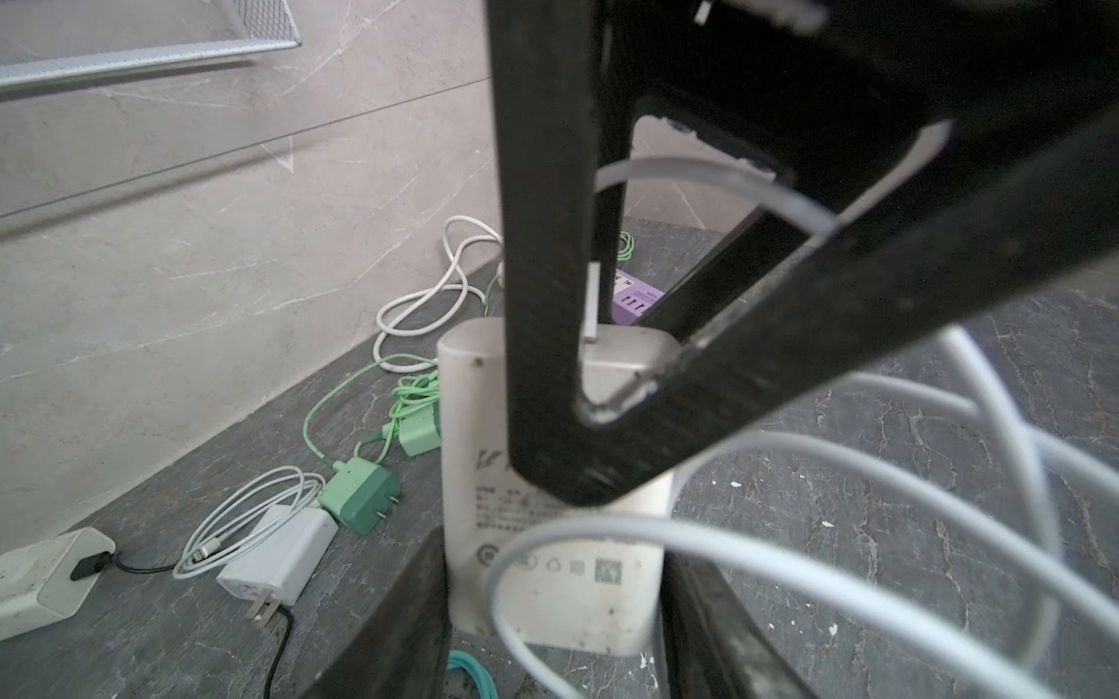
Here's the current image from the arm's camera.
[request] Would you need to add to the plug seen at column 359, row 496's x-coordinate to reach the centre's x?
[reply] Yes.
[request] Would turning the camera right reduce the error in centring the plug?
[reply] No.
